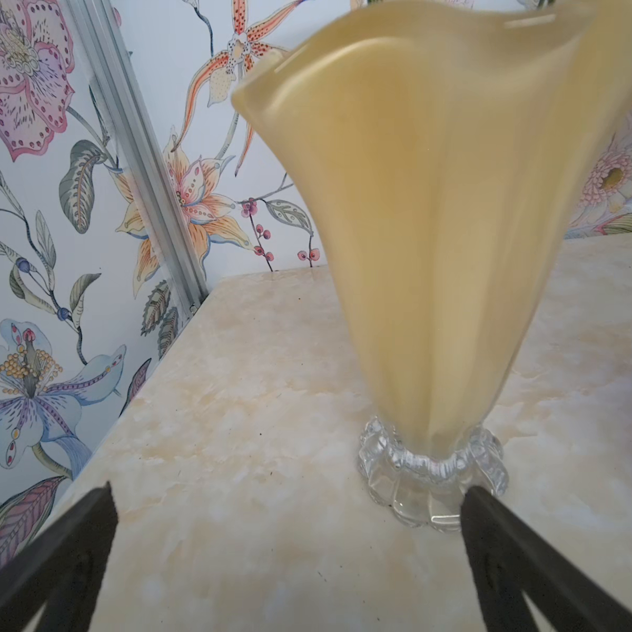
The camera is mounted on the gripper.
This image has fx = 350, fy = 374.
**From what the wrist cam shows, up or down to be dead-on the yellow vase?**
up

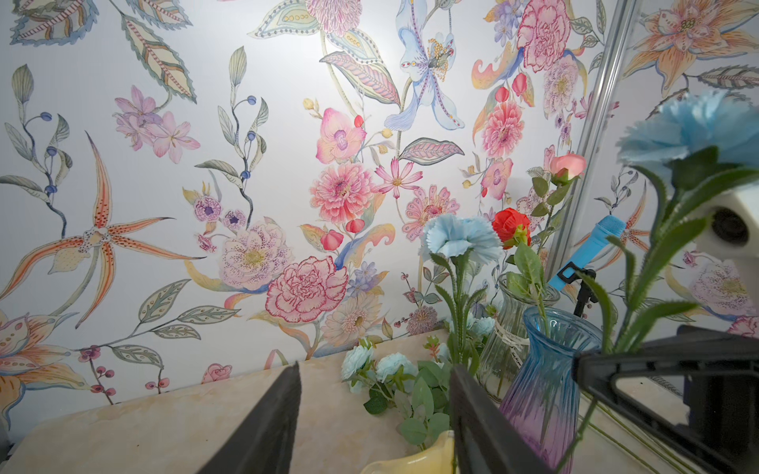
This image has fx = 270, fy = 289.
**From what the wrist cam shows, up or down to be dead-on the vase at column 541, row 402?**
down

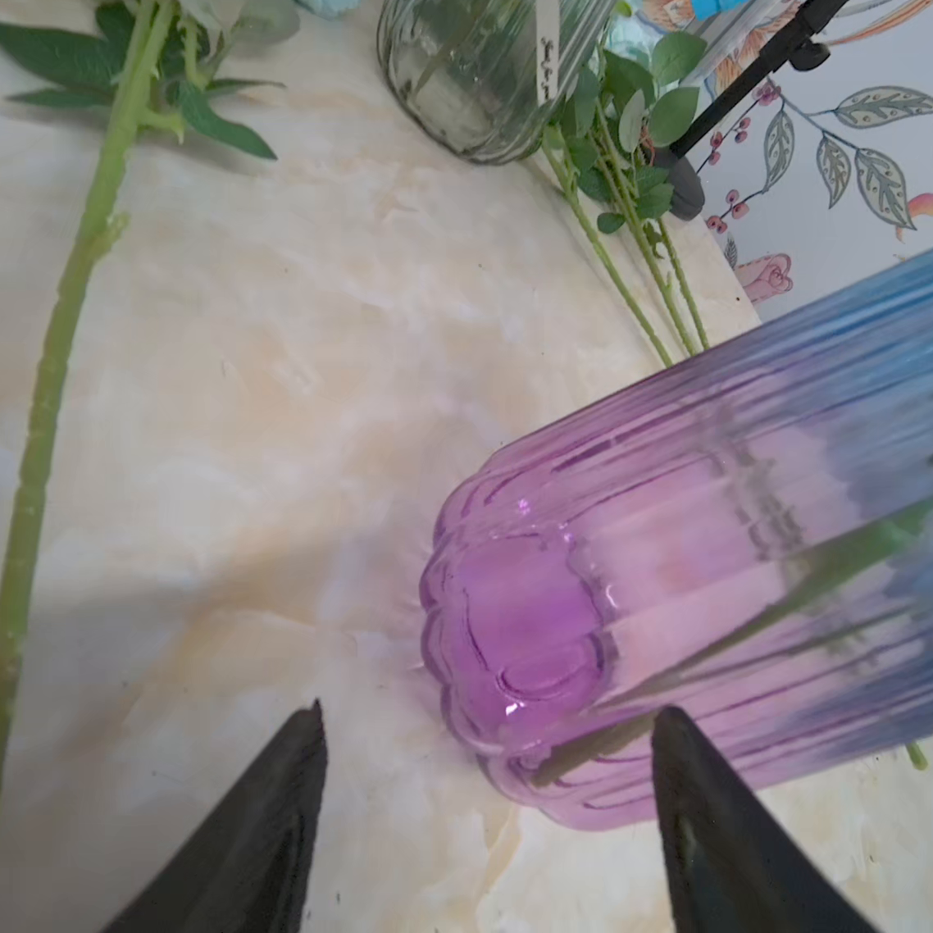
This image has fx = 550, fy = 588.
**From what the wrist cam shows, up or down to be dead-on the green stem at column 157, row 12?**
up

